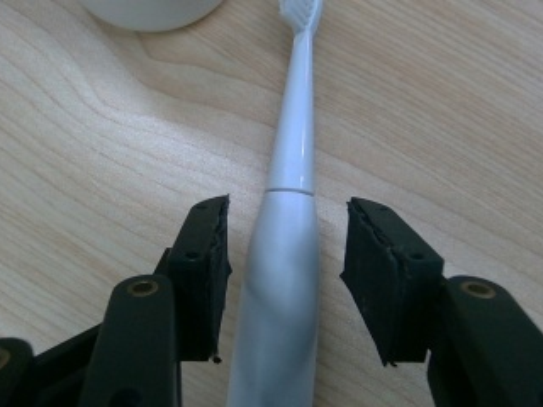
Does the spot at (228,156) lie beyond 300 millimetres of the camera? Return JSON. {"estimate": false}
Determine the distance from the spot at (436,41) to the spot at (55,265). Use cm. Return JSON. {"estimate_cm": 16.1}
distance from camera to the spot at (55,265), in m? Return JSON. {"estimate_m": 0.123}
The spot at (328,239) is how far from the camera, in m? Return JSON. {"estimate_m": 0.128}
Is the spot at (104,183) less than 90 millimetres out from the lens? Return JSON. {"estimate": false}
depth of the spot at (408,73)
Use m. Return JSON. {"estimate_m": 0.139}
